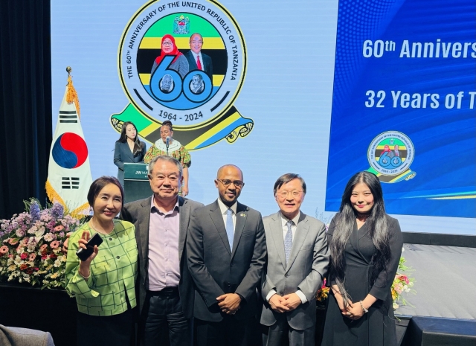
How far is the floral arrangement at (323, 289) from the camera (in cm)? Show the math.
Endpoints: (325, 278), (318, 301)
Actual size: about 14.8 cm
Size in the image = sqrt((325 - 318)^2 + (301 - 278)^2) = 24 px
Focal length: about 350 px
Depth = focal length * actual size / size in the image = 350 * 14.8 / 24 = 215.8 cm
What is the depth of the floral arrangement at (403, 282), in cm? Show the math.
Endpoints: (402, 255), (404, 305)
Actual size: about 31.6 cm
Size in the image = sqrt((404 - 402)^2 + (305 - 255)^2) = 50 px
Depth = focal length * actual size / size in the image = 350 * 31.6 / 50 = 221.2 cm
